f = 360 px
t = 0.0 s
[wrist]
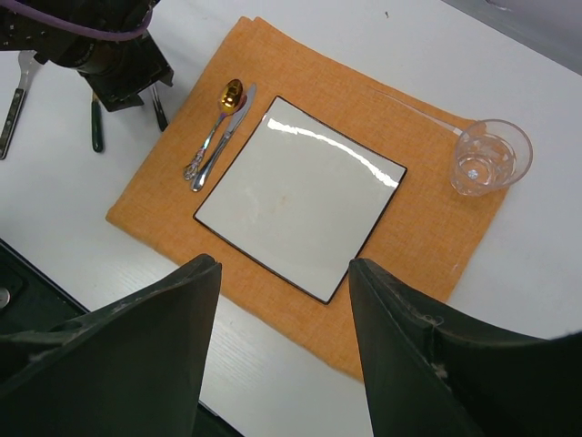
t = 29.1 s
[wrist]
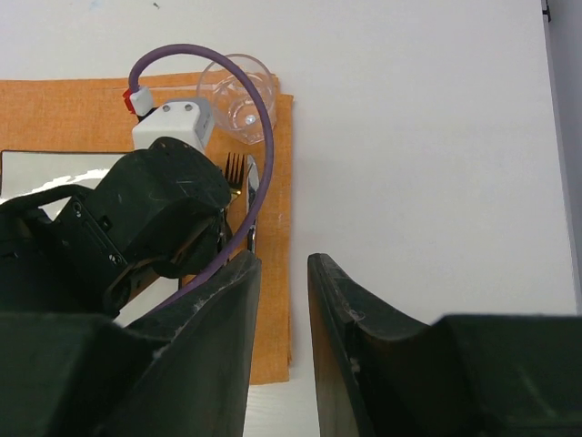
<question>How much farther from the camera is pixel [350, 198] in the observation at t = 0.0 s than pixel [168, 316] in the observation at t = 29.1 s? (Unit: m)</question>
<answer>0.415</answer>
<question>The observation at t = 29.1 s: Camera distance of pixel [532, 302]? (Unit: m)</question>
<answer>0.447</answer>
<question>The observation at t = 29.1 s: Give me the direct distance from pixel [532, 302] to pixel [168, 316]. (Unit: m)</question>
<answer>0.506</answer>
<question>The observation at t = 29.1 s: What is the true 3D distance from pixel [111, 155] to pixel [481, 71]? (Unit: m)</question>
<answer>0.517</answer>
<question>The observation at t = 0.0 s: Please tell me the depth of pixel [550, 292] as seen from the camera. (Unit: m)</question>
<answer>0.473</answer>
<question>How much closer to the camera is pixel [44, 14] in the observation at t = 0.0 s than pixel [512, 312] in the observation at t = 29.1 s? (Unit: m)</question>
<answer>0.161</answer>
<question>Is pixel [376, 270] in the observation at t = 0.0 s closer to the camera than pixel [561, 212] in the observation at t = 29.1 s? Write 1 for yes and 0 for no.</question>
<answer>1</answer>
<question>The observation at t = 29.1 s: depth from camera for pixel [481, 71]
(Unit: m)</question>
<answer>0.507</answer>
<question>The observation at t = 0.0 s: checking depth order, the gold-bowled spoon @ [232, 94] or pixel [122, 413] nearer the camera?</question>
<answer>pixel [122, 413]</answer>
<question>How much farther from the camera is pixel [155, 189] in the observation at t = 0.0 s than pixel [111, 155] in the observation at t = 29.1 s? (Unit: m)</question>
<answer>0.069</answer>
